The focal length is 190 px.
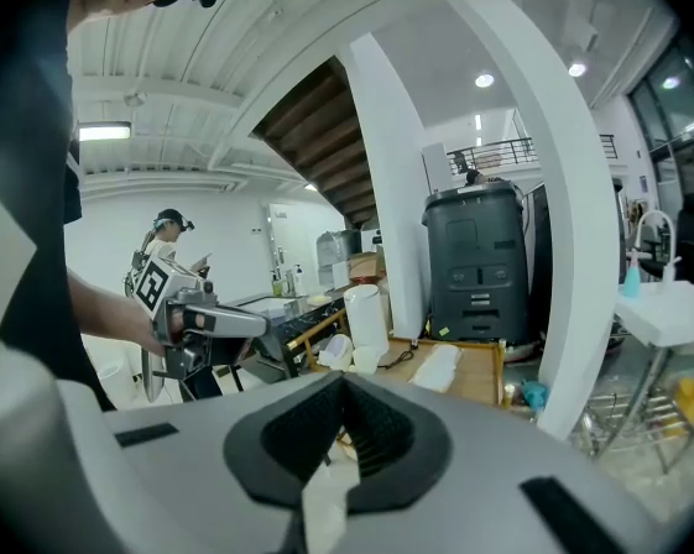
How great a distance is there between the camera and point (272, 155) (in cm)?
248.2

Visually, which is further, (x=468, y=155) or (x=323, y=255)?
(x=468, y=155)

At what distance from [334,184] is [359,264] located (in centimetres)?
147.7

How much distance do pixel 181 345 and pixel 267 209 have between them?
12.716 ft

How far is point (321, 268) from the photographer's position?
2471 mm

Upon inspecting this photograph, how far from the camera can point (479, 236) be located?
2.854 ft

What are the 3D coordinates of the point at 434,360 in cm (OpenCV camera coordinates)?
(28.2, 26.7, 53.6)

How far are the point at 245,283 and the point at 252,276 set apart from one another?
7.66 inches

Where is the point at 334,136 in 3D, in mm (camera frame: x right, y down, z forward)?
(-142, -1615, 1874)

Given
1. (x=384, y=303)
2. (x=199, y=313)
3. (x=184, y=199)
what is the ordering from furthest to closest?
1. (x=184, y=199)
2. (x=384, y=303)
3. (x=199, y=313)

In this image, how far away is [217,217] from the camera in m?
2.768

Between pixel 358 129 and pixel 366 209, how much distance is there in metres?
1.329

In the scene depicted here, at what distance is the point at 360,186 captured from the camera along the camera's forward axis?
8.444 ft

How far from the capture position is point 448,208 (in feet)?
3.066

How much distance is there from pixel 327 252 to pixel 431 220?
1553 millimetres

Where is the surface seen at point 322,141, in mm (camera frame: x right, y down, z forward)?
(-297, -1638, 1983)

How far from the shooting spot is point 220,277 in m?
2.745

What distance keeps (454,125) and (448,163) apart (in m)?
3.959

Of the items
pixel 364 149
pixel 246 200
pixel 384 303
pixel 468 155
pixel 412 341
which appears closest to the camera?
pixel 412 341

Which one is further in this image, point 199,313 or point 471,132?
point 471,132

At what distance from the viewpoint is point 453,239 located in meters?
0.950

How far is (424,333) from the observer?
123.7 centimetres

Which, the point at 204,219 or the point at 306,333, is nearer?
the point at 306,333
